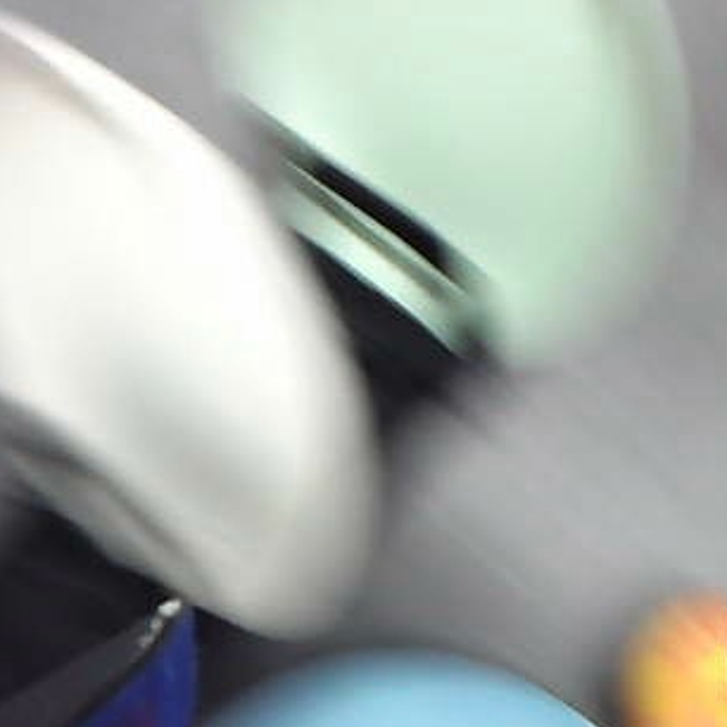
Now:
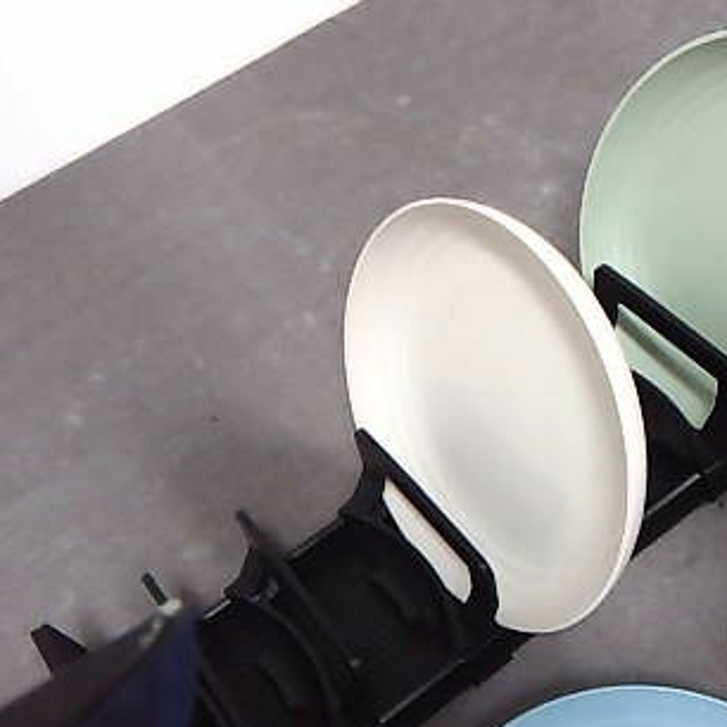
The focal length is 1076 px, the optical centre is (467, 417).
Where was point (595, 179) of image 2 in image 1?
[261, 20]
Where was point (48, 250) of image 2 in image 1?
out of view
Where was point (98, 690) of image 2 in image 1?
on the gripper
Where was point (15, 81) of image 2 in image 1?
out of view
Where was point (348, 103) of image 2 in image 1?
out of view
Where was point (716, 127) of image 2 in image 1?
out of view
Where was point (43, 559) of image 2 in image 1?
out of view
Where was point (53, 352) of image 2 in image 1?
out of view
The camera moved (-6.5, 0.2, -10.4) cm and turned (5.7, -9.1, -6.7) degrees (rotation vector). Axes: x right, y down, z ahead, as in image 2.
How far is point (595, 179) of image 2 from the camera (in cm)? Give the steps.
Same point in image 1: (261, 20)
Lens distortion: small
Without the rotation = (261, 20) rotated by (-5.7, 9.1, 6.7) degrees = (477, 132)
Parallax in x = 477 - 595 = -118 px
Pixels from centre = 477 - 467 = 10 px
Depth = (focal length * move right - pixels from centre * move ahead) / parallax = (1076 * (-6.5) - 10 * (-10.4)) / (-118) = (-6994 - (-104)) / (-118) = -6890 / (-118) = 58.4 cm
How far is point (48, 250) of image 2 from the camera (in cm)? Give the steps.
Same point in image 1: out of view, so can't triangulate
Depth ~ 75.7 cm
